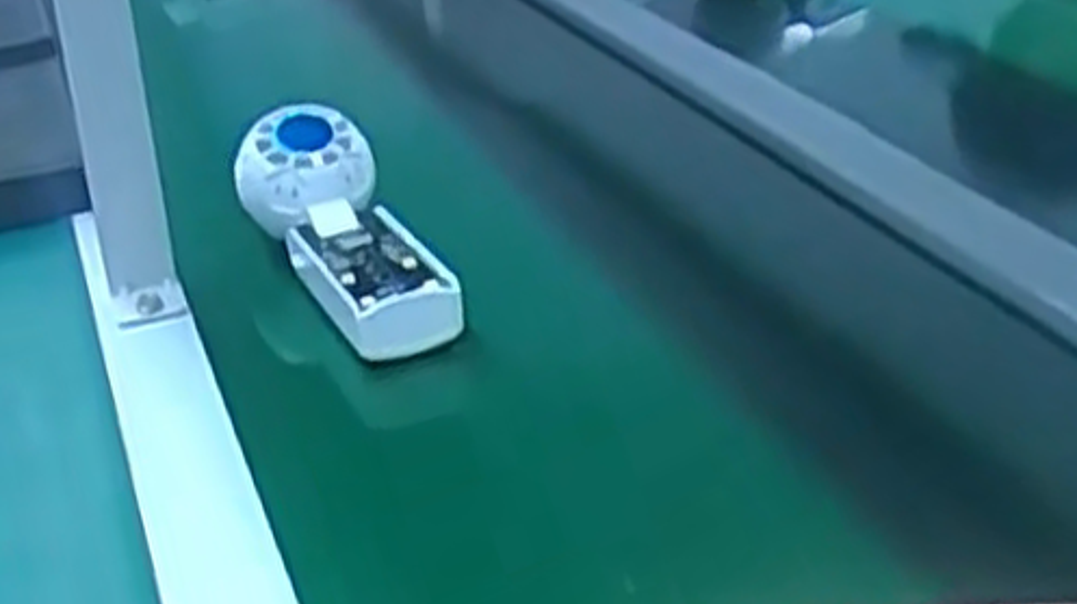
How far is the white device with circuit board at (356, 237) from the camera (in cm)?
66.4
